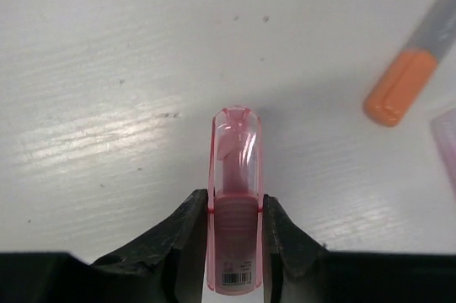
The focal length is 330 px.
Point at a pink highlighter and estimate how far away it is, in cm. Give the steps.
Pixel: (234, 189)
Edge pixels: (234, 295), (236, 106)
Apparent size = sqrt((236 - 234)**2 + (295 - 106)**2) = 189 px
Actual size ~ 8.1 cm
Distance from the camera = focal length * actual size / apparent size = 330 * 8.1 / 189 = 14.1 cm
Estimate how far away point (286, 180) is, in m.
0.198
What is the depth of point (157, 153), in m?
0.184
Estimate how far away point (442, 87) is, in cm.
21.0
